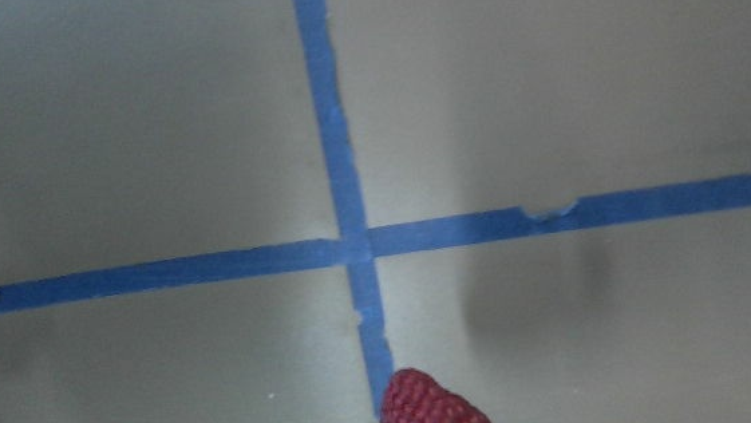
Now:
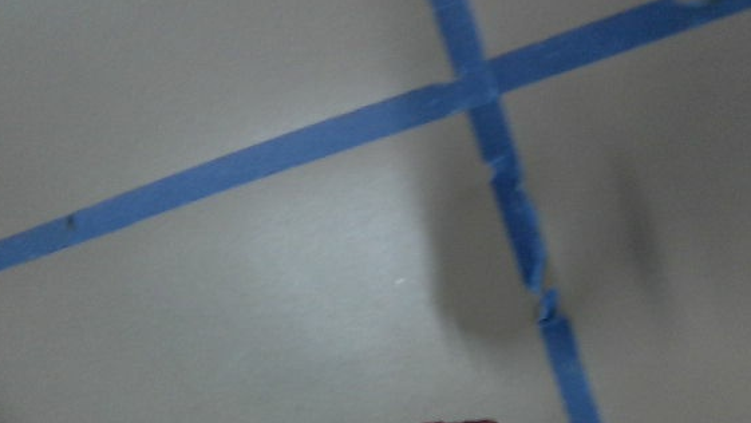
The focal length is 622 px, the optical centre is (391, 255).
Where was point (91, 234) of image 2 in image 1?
[18, 306]
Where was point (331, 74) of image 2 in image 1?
[241, 214]
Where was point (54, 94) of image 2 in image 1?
[9, 185]
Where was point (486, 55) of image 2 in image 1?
[367, 225]
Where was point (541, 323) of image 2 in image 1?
out of view
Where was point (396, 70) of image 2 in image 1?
[295, 222]
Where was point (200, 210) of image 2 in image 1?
[114, 303]
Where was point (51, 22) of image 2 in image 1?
[18, 128]
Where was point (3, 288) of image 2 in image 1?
out of view
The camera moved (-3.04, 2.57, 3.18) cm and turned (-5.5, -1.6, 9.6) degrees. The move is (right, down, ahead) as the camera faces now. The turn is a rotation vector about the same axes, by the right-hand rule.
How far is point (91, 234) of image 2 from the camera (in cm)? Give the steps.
Same point in image 1: (18, 306)
Lens distortion: small
Without the rotation = (18, 306) rotated by (5.5, 1.6, -9.6) degrees = (52, 305)
Disparity in y = 305 − 234 = 71 px
Pixels from centre = 305 − 255 = 50 px
Depth = (focal length × move down − pixels from centre × move ahead) ÷ disparity = (622 × 2.57 − 50 × 3.18) ÷ 71 = (1598.54 − 159) ÷ 71 = 1439.54 ÷ 71 = 20.3 cm
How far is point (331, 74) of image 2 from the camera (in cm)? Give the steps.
Same point in image 1: (241, 214)
Lens distortion: small
Without the rotation = (241, 214) rotated by (5.5, 1.6, -9.6) degrees = (248, 179)
Disparity in y = 179 − 74 = 105 px
Pixels from centre = 179 − 255 = -76 px
Depth = (focal length × move down − pixels from centre × move ahead) ÷ disparity = (622 × 2.57 − (-76) × 3.18) ÷ 105 = (1598.54 − (-241.68)) ÷ 105 = 1840.22 ÷ 105 = 17.5 cm
